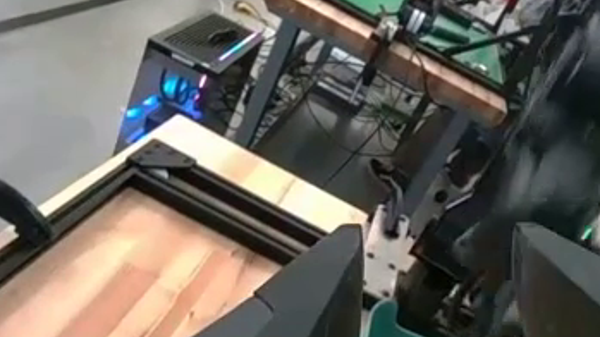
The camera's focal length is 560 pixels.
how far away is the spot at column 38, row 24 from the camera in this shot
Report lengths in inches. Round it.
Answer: 106 inches
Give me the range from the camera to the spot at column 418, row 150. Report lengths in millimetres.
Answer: 2140 millimetres
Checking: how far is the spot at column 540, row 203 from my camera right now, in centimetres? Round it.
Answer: 33 centimetres
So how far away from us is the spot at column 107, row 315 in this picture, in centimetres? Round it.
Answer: 53 centimetres
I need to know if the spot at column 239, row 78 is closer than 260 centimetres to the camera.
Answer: yes
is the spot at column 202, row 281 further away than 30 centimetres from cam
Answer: yes
